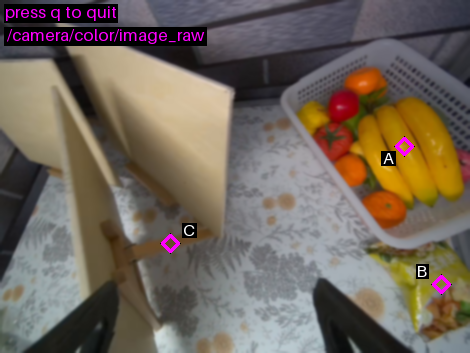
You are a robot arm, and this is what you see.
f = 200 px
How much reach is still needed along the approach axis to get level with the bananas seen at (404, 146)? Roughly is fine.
Looking down the gripper's axis, the fingertips are behind the bananas seen at (404, 146) by 0.26 m.

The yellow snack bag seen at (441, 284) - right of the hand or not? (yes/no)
yes

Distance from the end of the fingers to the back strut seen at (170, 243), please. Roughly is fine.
Measured from the fingertips, the back strut seen at (170, 243) is 0.27 m away.

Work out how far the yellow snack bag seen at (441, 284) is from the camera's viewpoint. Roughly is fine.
Relative to the camera, the yellow snack bag seen at (441, 284) sits at a depth of 0.30 m.

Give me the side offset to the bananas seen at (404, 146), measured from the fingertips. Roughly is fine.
The left/right displacement of the bananas seen at (404, 146) relative to the tool tip is 0.32 m right.

